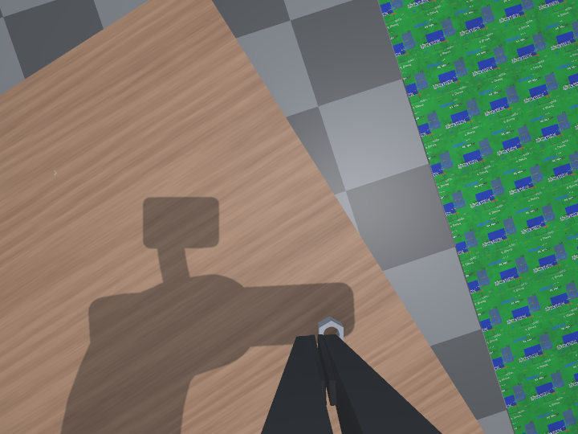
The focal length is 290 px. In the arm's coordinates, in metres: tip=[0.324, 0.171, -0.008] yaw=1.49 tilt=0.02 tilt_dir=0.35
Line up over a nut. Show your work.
Nut: at (331, 323)
Spot straight below the gripper: (305, 295)
Offset right in the image: about 0.015 m
Offset up in the image: about -0.017 m
Image right, in the arm's axes = (cos(yaw), sin(yaw)) = (cos(1.49), sin(1.49)) = (0.081, 0.997)
Image up, in the arm's axes = (-sin(yaw), cos(yaw)) = (-0.997, 0.081)
Move = offset right * image right + offset up * image up = 0.015 * (0.081, 0.997) + (-0.017) * (-0.997, 0.081) = (0.018, 0.014) m
Target = tip + move = (0.324, 0.171) + (0.018, 0.014) = (0.342, 0.185) m
Distance to move = sqrt(0.018^2 + 0.014^2) = 0.023 m
Lined up to begin with (within 0.02 m)? 0.023 >= 0.02, so no
